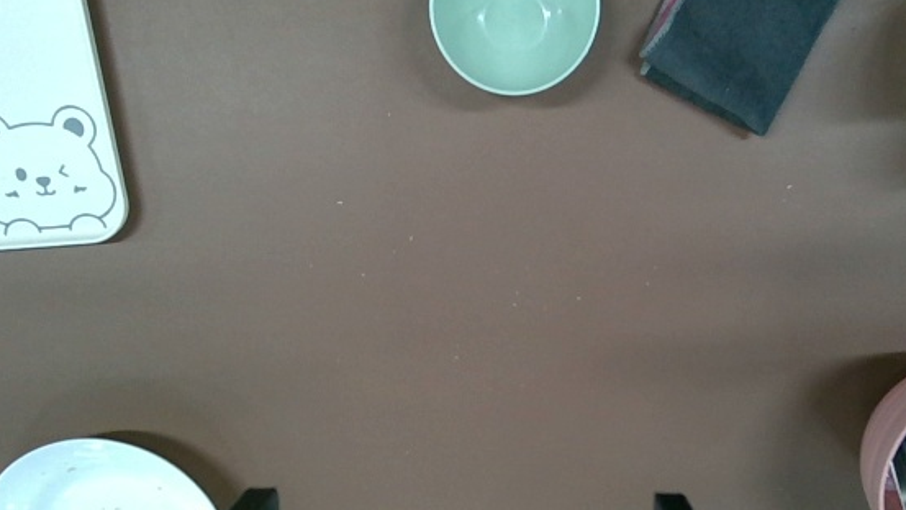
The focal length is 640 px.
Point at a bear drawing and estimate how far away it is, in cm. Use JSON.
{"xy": [48, 182], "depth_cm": 52.3}
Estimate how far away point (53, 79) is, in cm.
50.6
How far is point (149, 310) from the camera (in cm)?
55.1
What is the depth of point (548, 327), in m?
0.551
